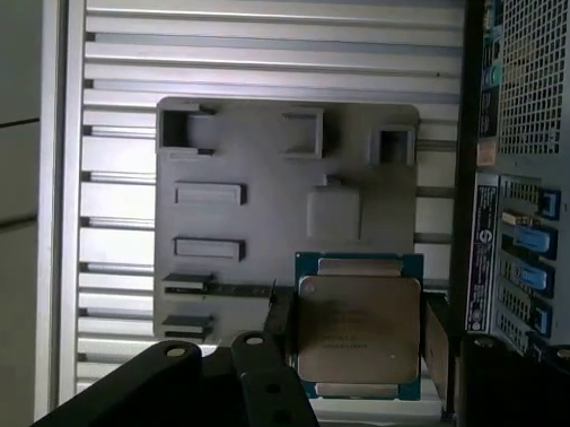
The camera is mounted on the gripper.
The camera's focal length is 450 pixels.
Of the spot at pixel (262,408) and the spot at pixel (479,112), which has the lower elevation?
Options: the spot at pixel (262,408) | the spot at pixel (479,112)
the spot at pixel (479,112)
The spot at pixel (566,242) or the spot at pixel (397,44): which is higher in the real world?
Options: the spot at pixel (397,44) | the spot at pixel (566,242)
the spot at pixel (566,242)
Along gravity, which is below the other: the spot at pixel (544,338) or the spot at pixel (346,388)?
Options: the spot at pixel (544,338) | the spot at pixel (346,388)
the spot at pixel (544,338)
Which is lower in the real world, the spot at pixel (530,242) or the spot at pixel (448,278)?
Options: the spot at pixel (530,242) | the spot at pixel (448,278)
the spot at pixel (448,278)
